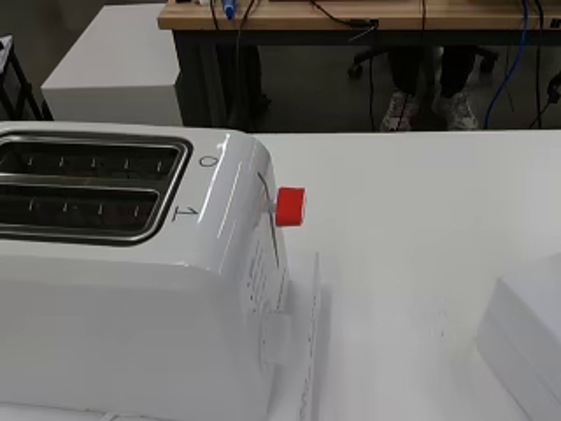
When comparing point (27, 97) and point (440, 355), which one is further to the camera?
point (27, 97)

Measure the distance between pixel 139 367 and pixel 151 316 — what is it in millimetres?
64

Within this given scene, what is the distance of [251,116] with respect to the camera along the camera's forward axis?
231.5 cm

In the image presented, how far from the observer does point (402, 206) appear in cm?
66.3

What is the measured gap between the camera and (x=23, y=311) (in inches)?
13.80

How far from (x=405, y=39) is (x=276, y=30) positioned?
30.2 centimetres

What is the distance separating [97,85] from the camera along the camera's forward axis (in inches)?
58.26

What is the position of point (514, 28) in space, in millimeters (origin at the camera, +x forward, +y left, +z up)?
(1178, -508, 399)

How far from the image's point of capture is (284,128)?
223.8cm

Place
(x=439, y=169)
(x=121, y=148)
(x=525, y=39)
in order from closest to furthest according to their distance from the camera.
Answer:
(x=121, y=148) → (x=439, y=169) → (x=525, y=39)

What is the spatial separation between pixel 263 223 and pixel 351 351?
20.5cm

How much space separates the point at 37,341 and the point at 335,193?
409 mm

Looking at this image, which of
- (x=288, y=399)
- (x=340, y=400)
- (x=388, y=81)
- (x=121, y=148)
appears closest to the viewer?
(x=121, y=148)

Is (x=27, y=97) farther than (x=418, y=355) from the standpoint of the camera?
Yes

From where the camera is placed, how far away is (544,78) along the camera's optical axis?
2.344 meters

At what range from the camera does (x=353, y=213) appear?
2.164 feet

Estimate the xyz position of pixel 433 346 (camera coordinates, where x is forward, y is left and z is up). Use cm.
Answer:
(51.9, -14.6, -13.2)

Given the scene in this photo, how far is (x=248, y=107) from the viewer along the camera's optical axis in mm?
2140

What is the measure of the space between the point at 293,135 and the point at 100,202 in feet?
1.483

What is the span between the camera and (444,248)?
24.00 inches

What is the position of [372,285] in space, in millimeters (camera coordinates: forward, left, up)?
(577, -97, -81)

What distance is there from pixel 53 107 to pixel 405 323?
1.332 m

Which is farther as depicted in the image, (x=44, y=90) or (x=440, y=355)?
(x=44, y=90)
